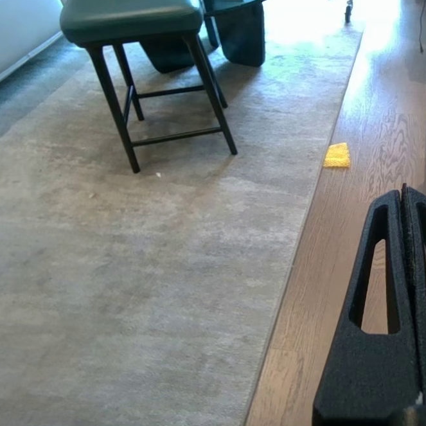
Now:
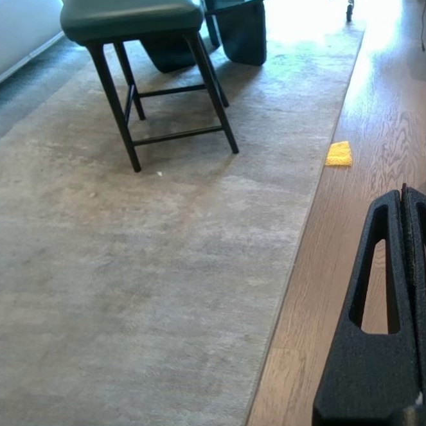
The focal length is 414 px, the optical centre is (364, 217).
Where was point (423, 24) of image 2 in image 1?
[421, 26]
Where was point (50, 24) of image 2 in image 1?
[49, 24]
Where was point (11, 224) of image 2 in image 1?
[10, 224]
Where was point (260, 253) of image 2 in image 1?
[258, 254]
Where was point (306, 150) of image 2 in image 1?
[305, 151]
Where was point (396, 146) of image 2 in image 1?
[393, 147]
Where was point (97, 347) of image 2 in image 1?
[96, 347]
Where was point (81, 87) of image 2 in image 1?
[79, 87]
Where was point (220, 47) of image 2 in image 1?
[218, 47]
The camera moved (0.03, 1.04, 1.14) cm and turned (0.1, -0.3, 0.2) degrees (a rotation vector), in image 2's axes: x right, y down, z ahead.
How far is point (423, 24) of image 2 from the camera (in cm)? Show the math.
In image 1: (421, 26)
Lens distortion: small
With the camera's turn undone = (421, 26) rotated by (-0.1, 0.3, -0.2) degrees = (422, 27)
Shift in y = 27 - 24 = 3 px, too small to triangulate
Depth by eye: about 267.6 cm
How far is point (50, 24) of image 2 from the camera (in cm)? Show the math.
In image 1: (49, 24)
Lens distortion: small
With the camera's turn undone = (49, 24) rotated by (-0.1, 0.3, -0.2) degrees = (52, 27)
Shift in y = 27 - 24 = 3 px, too small to triangulate
Depth by eye: about 210.5 cm
